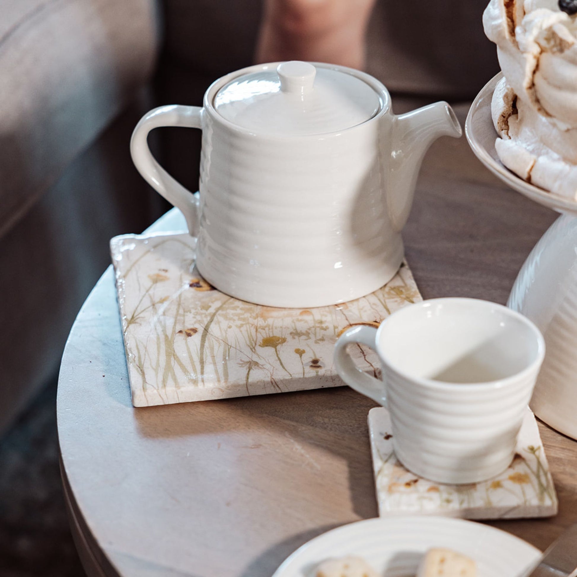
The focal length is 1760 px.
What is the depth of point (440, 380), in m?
1.086
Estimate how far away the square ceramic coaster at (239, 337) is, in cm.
121.7
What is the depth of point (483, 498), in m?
1.090
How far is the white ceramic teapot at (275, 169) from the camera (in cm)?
121.1
